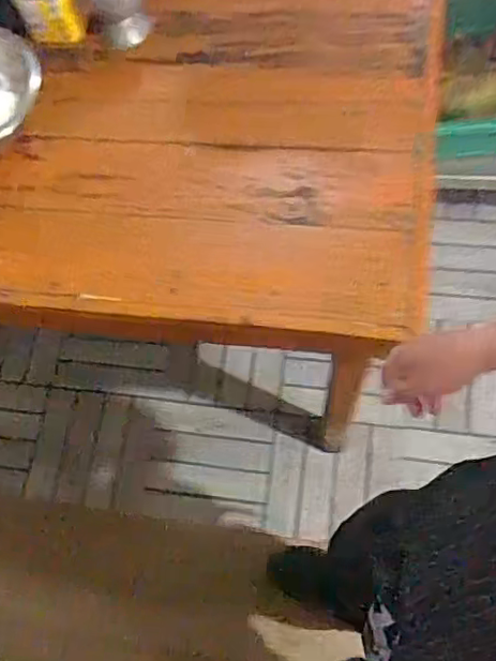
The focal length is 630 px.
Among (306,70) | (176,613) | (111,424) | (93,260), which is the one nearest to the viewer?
(93,260)

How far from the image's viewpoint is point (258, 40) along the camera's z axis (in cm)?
115.5

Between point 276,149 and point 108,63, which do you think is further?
point 108,63

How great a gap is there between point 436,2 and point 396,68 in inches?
5.63

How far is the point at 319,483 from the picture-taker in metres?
1.54

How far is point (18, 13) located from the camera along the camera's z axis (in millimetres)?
1113

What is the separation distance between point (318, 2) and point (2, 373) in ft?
3.69

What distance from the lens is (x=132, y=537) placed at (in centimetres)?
150.3

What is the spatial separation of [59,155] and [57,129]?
1.90 inches

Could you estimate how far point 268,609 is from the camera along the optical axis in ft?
4.66

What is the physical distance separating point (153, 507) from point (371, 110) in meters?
1.00

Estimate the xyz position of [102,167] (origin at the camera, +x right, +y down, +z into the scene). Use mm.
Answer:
(-238, -251, 1031)

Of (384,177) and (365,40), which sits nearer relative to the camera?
(384,177)

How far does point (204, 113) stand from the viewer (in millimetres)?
1082

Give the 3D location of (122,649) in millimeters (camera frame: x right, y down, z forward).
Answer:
(-297, 753, 1382)

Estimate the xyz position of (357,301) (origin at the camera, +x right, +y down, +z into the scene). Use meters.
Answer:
(0.147, -0.032, 0.908)

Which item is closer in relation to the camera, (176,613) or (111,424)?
(176,613)

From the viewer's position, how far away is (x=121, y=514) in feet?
4.99

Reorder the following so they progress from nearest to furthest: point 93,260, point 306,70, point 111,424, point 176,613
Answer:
point 93,260 < point 306,70 < point 176,613 < point 111,424

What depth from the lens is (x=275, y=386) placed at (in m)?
1.61

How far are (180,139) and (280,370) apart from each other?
2.347 feet

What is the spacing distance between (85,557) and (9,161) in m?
0.94

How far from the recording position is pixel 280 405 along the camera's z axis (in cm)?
160.3
